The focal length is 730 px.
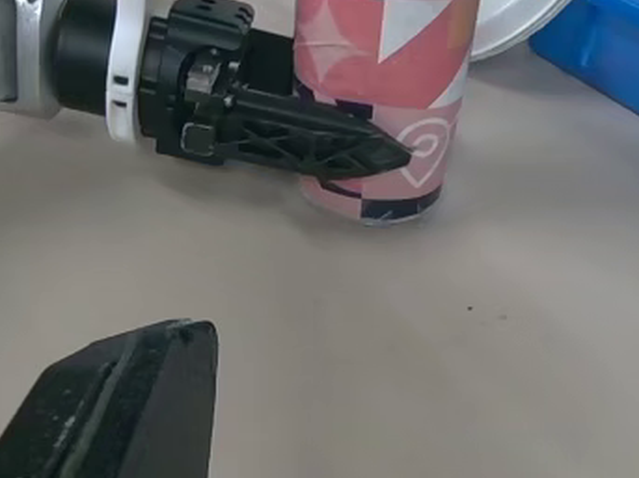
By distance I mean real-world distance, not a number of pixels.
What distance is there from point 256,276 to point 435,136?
90mm

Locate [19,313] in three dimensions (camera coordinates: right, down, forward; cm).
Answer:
(-9.9, 2.5, 25.1)

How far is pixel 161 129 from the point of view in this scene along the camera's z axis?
29.1 centimetres

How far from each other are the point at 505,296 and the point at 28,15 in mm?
206

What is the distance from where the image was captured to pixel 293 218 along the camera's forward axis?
301 mm

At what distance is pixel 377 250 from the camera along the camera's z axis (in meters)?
0.290

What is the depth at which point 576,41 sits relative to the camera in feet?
1.366

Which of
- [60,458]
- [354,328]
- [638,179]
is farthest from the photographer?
[638,179]

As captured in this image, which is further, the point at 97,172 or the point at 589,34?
the point at 589,34

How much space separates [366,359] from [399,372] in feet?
0.040

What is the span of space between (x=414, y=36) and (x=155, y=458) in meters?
0.217

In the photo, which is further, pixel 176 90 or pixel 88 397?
pixel 176 90

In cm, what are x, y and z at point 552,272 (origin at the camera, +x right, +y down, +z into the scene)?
(9.4, 1.3, 28.8)

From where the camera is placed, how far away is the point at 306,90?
28.9 centimetres

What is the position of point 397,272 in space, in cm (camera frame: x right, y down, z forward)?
(3.0, 1.3, 28.0)

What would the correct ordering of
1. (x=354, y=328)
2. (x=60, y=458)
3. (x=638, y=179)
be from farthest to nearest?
(x=638, y=179)
(x=354, y=328)
(x=60, y=458)

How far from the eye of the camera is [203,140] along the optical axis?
283 mm

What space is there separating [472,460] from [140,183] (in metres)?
0.178

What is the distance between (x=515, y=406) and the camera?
0.233m

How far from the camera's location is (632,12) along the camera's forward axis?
377 millimetres

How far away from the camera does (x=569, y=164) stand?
354mm

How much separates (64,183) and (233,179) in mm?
67

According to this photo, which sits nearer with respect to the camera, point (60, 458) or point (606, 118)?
point (60, 458)
